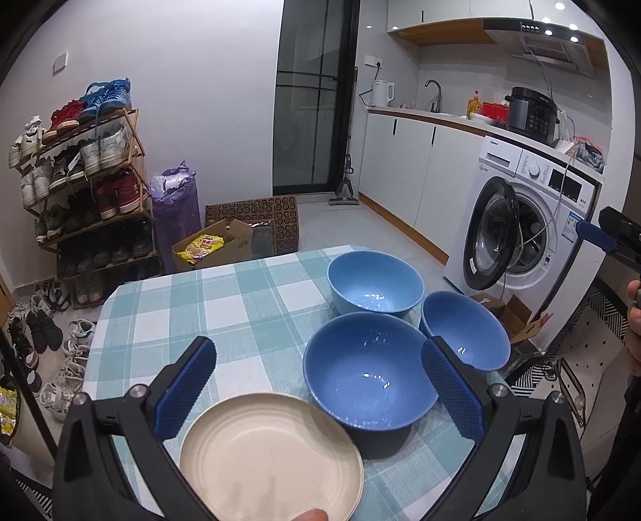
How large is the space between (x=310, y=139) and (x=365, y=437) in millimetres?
1989

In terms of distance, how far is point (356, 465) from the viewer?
8.05 inches

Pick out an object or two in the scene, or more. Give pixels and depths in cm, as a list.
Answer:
- table (224, 305): 43.9 cm

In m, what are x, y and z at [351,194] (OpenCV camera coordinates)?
(0.293, -0.639, 2.127)

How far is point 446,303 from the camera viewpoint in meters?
0.379

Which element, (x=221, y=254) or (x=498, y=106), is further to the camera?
(x=498, y=106)

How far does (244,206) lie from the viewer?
119.5 centimetres

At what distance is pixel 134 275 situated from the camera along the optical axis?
956 millimetres

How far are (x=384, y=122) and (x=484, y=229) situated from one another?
1.179 metres

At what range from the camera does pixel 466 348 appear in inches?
14.09

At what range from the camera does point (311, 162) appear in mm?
1929

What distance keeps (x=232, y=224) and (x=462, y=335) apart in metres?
1.017

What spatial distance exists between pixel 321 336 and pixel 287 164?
1.827m

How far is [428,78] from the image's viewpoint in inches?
62.00

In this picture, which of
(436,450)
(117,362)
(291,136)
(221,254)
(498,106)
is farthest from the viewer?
(291,136)

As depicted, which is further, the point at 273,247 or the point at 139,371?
the point at 273,247

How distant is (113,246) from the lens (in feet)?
2.807

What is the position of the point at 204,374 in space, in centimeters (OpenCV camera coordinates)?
(-4.9, 4.6, 9.1)
